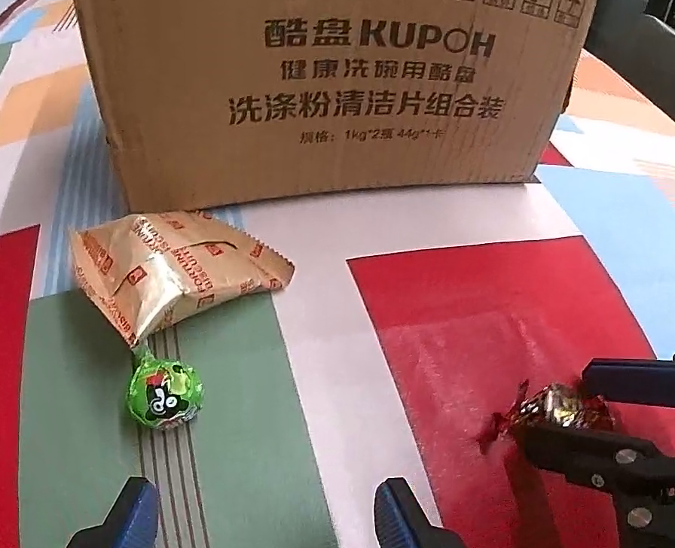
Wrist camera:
Input: Is pixel (659, 427) at less than 7.6 cm from the camera?
a. No
b. Yes
Output: a.
Input: What's the distance to pixel (242, 367) from the camera position?
a. 26.1 cm
b. 40.2 cm
c. 17.0 cm
d. 11.0 cm
Output: c.
Input: Determine whether pixel (547, 241) is located at a distance greater than 10 cm from the camera.
a. Yes
b. No
Output: a.
Input: If I drew a straight line from pixel (230, 223) to pixel (417, 65), how long would it be?
a. 20.3 cm
b. 11.6 cm
Output: b.
Input: Which has more distance from the camera: pixel (230, 223) or pixel (460, 53)?
a. pixel (460, 53)
b. pixel (230, 223)
Output: b.
Input: What's the distance between pixel (547, 241) and pixel (659, 427)?
a. 11.6 cm
b. 22.7 cm
Output: a.
Input: 9 cm — is pixel (254, 265) closer than that to the camera?
a. Yes
b. No
Output: b.
Input: What depth does the camera see pixel (417, 65) at?
a. 135.3 cm
b. 70.3 cm
c. 19.0 cm
d. 36.5 cm
Output: c.
